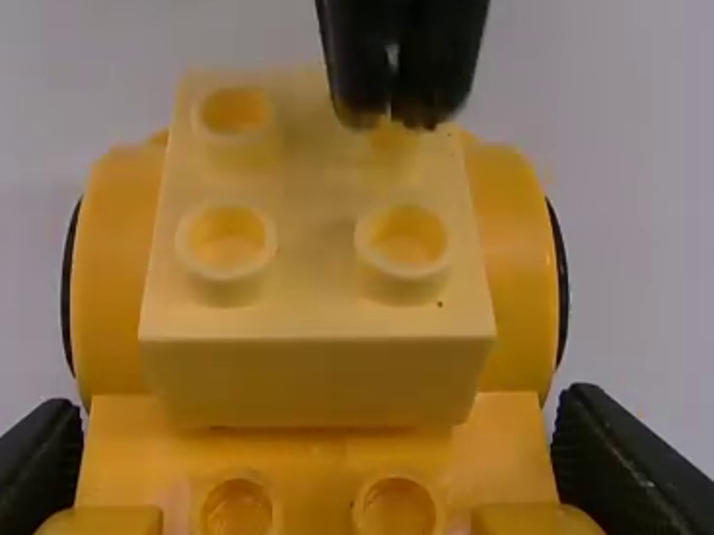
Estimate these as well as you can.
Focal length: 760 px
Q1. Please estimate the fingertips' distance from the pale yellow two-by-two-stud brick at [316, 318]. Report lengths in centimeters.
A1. Close to 2.9 cm.

